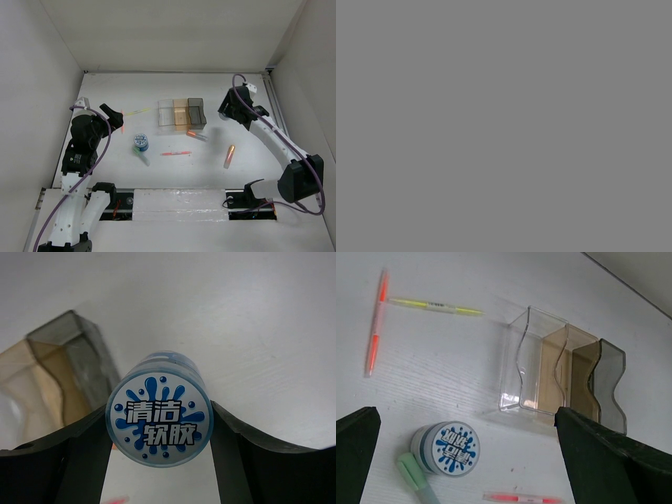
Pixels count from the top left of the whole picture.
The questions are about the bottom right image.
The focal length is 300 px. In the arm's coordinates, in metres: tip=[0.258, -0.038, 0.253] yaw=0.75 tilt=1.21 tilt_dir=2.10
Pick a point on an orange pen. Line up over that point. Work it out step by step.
Orange pen: at (375, 330)
Where the gripper would land: (370, 441)
Offset right in the image: about -0.007 m
Offset up in the image: about 0.141 m
Image right, in the arm's axes = (cos(yaw), sin(yaw)) = (cos(0.75), sin(0.75)) = (0.732, 0.682)
Image up, in the arm's axes = (-sin(yaw), cos(yaw)) = (-0.682, 0.732)
Move = offset right * image right + offset up * image up = -0.007 * (0.732, 0.682) + 0.141 * (-0.682, 0.732) = (-0.101, 0.098) m
New position = tip + move = (0.258, -0.038) + (-0.101, 0.098) = (0.157, 0.060) m
Length of the move = sqrt((-0.101)^2 + 0.098^2) = 0.141 m
Lined up to begin with (within 0.02 m)? 0.141 >= 0.02, so no
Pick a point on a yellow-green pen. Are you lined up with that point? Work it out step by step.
Yellow-green pen: at (434, 306)
Where the gripper would land: (370, 441)
Offset right in the image: about 0.072 m
Offset up in the image: about 0.196 m
Image right, in the arm's axes = (cos(yaw), sin(yaw)) = (cos(0.75), sin(0.75)) = (0.732, 0.682)
Image up, in the arm's axes = (-sin(yaw), cos(yaw)) = (-0.682, 0.732)
Move = offset right * image right + offset up * image up = 0.072 * (0.732, 0.682) + 0.196 * (-0.682, 0.732) = (-0.081, 0.193) m
New position = tip + move = (0.258, -0.038) + (-0.081, 0.193) = (0.177, 0.155) m
Length of the move = sqrt((-0.081)^2 + 0.193^2) = 0.209 m
Lined up (within 0.02 m)? 0.209 >= 0.02, so no
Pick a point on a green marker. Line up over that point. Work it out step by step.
Green marker: at (425, 493)
Where the gripper would land: (370, 441)
Offset right in the image: about 0.072 m
Offset up in the image: about -0.063 m
Image right, in the arm's axes = (cos(yaw), sin(yaw)) = (cos(0.75), sin(0.75)) = (0.732, 0.682)
Image up, in the arm's axes = (-sin(yaw), cos(yaw)) = (-0.682, 0.732)
Move = offset right * image right + offset up * image up = 0.072 * (0.732, 0.682) + (-0.063) * (-0.682, 0.732) = (0.096, 0.003) m
New position = tip + move = (0.258, -0.038) + (0.096, 0.003) = (0.354, -0.035) m
Length of the move = sqrt(0.096^2 + 0.003^2) = 0.096 m
Lined up to begin with (within 0.02 m)? 0.096 >= 0.02, so no
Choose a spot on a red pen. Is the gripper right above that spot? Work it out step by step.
Red pen: at (524, 498)
Where the gripper would land: (370, 441)
Offset right in the image: about 0.234 m
Offset up in the image: about -0.079 m
Image right, in the arm's axes = (cos(yaw), sin(yaw)) = (cos(0.75), sin(0.75)) = (0.732, 0.682)
Image up, in the arm's axes = (-sin(yaw), cos(yaw)) = (-0.682, 0.732)
Move = offset right * image right + offset up * image up = 0.234 * (0.732, 0.682) + (-0.079) * (-0.682, 0.732) = (0.225, 0.102) m
New position = tip + move = (0.258, -0.038) + (0.225, 0.102) = (0.483, 0.064) m
Length of the move = sqrt(0.225^2 + 0.102^2) = 0.247 m
Lined up (within 0.02 m)? 0.247 >= 0.02, so no
